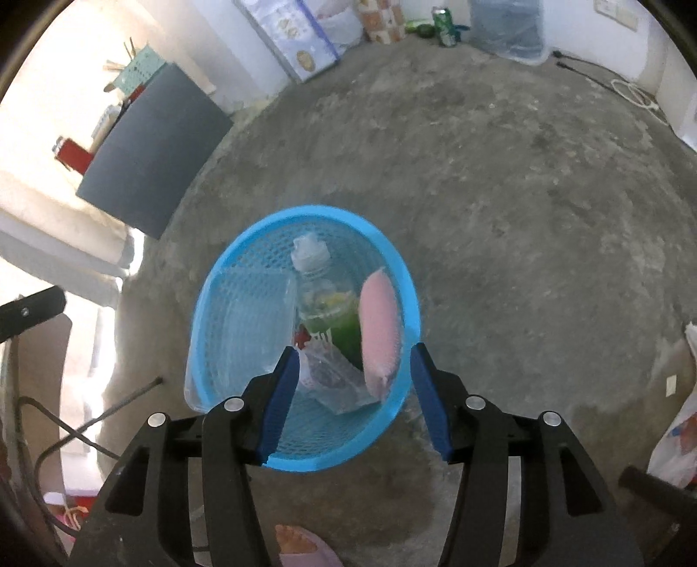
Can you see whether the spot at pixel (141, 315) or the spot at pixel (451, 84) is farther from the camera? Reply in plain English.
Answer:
Depth comparison of the spot at pixel (141, 315) and the spot at pixel (451, 84): the farther is the spot at pixel (141, 315).
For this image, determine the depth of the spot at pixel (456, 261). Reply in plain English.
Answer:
The spot at pixel (456, 261) lies at roughly 15.9 inches from the camera.
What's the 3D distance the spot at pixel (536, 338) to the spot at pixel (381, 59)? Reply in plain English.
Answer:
The estimated distance from the spot at pixel (381, 59) to the spot at pixel (536, 338) is 36.2 inches.
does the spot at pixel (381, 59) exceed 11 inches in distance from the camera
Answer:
yep
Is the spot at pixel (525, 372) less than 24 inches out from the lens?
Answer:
yep
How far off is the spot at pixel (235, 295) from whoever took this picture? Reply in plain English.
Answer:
The camera is separated from the spot at pixel (235, 295) by 11.5 inches.
